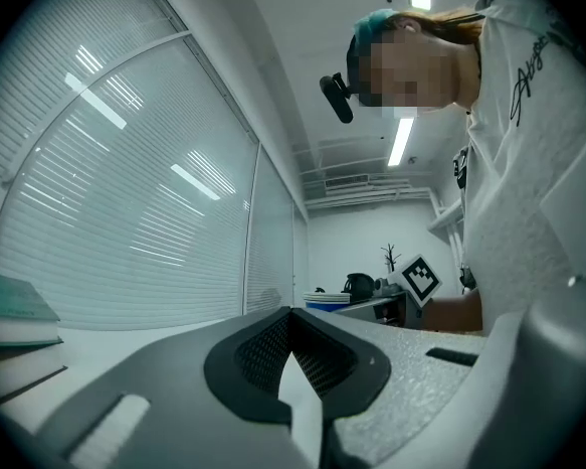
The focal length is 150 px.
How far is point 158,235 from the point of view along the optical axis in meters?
0.456

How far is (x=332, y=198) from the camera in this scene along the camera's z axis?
302.6cm

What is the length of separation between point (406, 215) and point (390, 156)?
1616 millimetres

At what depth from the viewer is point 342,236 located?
3146mm

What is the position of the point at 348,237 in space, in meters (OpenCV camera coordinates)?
(1.165, 0.054, 3.110)

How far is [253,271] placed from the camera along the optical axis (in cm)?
104.4

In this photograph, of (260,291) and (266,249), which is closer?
(260,291)

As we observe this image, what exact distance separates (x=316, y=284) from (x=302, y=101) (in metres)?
3.081

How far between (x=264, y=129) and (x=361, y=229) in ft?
8.613

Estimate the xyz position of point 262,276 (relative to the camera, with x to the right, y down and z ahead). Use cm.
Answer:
(-23.6, 32.7, 115.8)

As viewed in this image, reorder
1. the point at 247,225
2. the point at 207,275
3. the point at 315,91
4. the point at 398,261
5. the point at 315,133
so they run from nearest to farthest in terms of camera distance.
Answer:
the point at 207,275, the point at 247,225, the point at 315,91, the point at 315,133, the point at 398,261

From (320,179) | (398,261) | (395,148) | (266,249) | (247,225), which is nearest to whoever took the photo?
(247,225)

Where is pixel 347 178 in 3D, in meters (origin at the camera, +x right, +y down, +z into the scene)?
(1.037, -1.068, 2.728)

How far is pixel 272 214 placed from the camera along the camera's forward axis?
1503 millimetres

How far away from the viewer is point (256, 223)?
3.832 ft

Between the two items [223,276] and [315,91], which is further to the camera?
[315,91]

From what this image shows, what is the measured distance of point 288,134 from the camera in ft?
7.640

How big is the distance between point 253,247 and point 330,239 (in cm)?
235.7

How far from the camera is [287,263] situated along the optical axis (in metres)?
1.774

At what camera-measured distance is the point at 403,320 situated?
0.567 feet

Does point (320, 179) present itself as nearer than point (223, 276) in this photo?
No

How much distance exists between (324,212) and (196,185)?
3062 mm

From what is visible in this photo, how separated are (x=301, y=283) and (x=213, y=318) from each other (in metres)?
1.717
